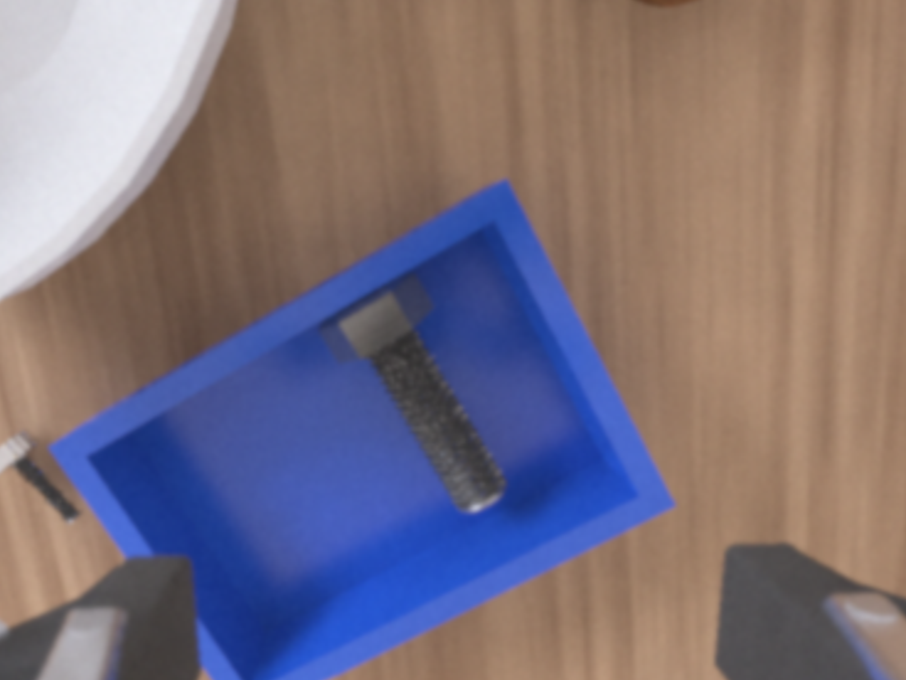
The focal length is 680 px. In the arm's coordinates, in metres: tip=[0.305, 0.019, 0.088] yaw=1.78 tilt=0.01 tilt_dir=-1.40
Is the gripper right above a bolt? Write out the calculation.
Bolt: at (417, 385)
Going straight down, the gripper lands at: (419, 429)
Error right in the picture ~ 0.000 m
Error up in the picture ~ 0.012 m
Picture right, in the arm's axes = (cos(yaw), sin(yaw)) = (cos(1.78), sin(1.78)) = (-0.208, 0.978)
Picture up, in the arm's axes = (-sin(yaw), cos(yaw)) = (-0.978, -0.208)
Move = error right * picture right + error up * picture up = 0.000 * (-0.208, 0.978) + 0.012 * (-0.978, -0.208) = (-0.012, -0.002) m
Target = tip + move = (0.305, 0.019) + (-0.012, -0.002) = (0.293, 0.017) m
Distance to move = sqrt((-0.012)**2 + (-0.002)**2) = 0.012 m
Lined up (within 0.02 m)? 0.012 < 0.02, so yes
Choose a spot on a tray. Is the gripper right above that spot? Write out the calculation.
Tray: at (343, 476)
Going straight down, the gripper lands at: (419, 429)
Error right in the picture ~ -0.021 m
Error up in the picture ~ -0.019 m
Picture right, in the arm's axes = (cos(yaw), sin(yaw)) = (cos(1.78), sin(1.78)) = (-0.208, 0.978)
Picture up, in the arm's axes = (-sin(yaw), cos(yaw)) = (-0.978, -0.208)
Move = error right * picture right + error up * picture up = -0.021 * (-0.208, 0.978) + (-0.019) * (-0.978, -0.208) = (0.023, -0.017) m
Target = tip + move = (0.305, 0.019) + (0.023, -0.017) = (0.328, 0.002) m
Distance to move = sqrt(0.023**2 + (-0.017)**2) = 0.029 m
Lined up (within 0.02 m)? 0.029 >= 0.02, so no
